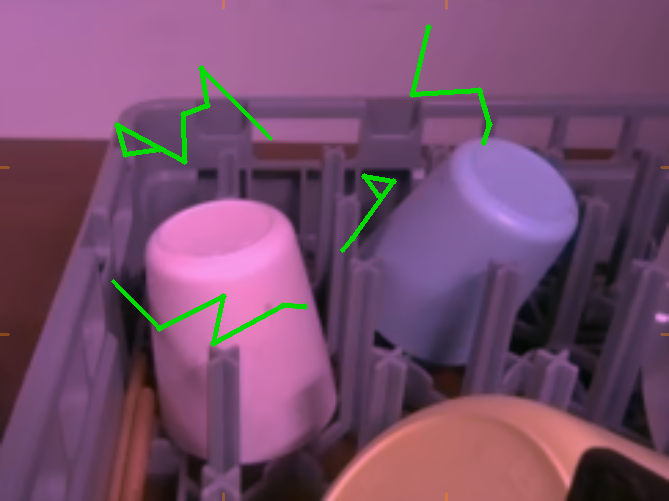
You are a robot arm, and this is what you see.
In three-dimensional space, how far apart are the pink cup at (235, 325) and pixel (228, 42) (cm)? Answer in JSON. {"value_cm": 37}
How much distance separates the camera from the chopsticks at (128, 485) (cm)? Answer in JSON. {"value_cm": 28}
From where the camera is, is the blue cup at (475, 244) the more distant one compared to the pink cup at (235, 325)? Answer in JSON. {"value": true}
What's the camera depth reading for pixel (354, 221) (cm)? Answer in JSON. {"value_cm": 34}
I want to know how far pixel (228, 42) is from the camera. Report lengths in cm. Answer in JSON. {"value_cm": 59}
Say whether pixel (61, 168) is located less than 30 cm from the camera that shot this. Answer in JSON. {"value": false}
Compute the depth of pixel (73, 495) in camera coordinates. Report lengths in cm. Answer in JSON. {"value_cm": 23}
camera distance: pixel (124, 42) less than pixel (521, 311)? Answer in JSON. {"value": false}
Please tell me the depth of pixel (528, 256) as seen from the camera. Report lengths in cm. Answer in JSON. {"value_cm": 32}
